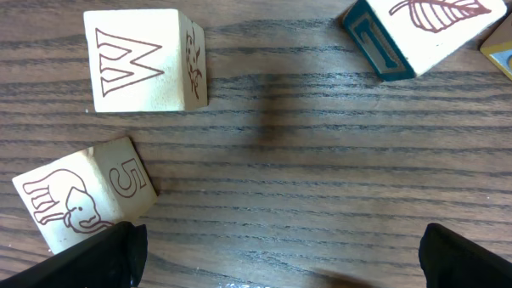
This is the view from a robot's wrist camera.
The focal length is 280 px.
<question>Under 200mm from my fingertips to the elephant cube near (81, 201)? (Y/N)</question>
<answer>Y</answer>
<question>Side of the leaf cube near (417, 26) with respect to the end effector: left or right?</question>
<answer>right</answer>
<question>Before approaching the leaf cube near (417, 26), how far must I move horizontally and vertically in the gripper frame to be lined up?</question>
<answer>right 42mm, up 67mm</answer>
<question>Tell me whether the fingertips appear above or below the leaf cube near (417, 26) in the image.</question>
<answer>below</answer>
